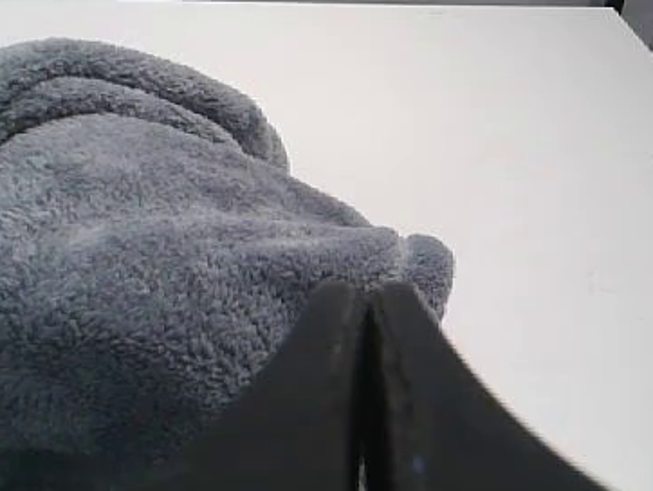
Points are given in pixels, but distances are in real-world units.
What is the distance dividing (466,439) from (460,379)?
12 mm

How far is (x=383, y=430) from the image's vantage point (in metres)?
0.092

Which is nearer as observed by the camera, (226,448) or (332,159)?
(226,448)

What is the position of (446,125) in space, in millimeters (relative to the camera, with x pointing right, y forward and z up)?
(71, 523, 71)

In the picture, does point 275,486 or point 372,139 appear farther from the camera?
point 372,139

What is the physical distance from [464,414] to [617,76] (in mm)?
551

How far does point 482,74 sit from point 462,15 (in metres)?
0.097

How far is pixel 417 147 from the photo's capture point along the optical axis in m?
0.503

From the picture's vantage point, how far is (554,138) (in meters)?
0.519

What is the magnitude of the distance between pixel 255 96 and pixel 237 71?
0.114ft

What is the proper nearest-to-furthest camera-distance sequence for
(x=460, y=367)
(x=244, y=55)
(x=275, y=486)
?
(x=275, y=486)
(x=460, y=367)
(x=244, y=55)

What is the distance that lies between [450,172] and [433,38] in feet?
0.569

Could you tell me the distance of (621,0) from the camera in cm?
108.5

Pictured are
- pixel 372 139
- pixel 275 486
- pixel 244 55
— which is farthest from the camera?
pixel 244 55

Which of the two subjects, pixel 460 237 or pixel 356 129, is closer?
pixel 460 237

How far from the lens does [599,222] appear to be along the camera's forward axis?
0.455 m

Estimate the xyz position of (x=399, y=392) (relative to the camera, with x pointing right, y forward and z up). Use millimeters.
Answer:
(7, 89, -14)

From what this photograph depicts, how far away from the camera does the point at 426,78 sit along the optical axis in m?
0.569

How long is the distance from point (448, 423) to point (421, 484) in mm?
12

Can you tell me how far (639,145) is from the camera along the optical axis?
0.519 m

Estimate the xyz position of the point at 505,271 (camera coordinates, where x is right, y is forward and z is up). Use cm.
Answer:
(8.4, 42.0, -1.2)

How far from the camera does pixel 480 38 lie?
2.048 feet

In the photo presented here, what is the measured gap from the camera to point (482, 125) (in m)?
0.525
